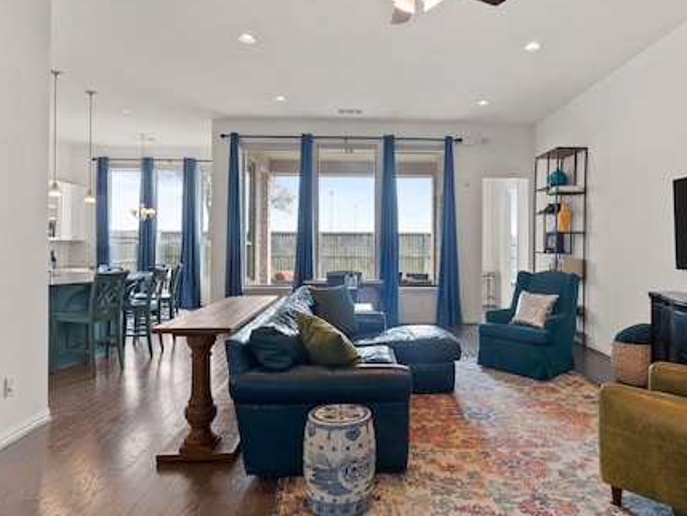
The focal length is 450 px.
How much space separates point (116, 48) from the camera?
473cm

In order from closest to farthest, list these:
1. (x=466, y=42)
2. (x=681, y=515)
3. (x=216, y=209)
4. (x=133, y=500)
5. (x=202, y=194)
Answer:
(x=681, y=515), (x=133, y=500), (x=466, y=42), (x=216, y=209), (x=202, y=194)

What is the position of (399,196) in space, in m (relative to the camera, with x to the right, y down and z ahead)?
(0.95, -1.01, 7.25)

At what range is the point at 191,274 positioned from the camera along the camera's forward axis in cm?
860

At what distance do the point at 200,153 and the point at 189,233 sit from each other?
168cm

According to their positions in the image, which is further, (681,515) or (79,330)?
(79,330)

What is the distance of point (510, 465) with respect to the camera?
8.35 feet

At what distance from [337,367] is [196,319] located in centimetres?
109

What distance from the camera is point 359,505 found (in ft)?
7.02

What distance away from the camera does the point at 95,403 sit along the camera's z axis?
3.89 m

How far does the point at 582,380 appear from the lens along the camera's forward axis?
3989 mm

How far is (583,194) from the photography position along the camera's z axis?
5335mm

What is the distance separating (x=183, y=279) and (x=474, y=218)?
5.35 meters

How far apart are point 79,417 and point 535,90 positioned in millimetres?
5727

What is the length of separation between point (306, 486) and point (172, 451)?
1.12 meters

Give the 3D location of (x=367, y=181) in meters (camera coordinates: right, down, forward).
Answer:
(0.43, -1.24, 7.27)

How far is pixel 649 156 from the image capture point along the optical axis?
160 inches

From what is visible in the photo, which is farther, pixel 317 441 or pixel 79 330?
pixel 79 330

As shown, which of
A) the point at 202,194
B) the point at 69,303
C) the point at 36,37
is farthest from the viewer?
the point at 202,194

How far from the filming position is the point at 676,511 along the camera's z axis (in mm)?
1861

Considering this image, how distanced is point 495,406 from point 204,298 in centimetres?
652

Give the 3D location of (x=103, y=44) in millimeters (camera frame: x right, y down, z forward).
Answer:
(-2301, -2083, 4633)

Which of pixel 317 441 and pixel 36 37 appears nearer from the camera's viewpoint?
pixel 317 441
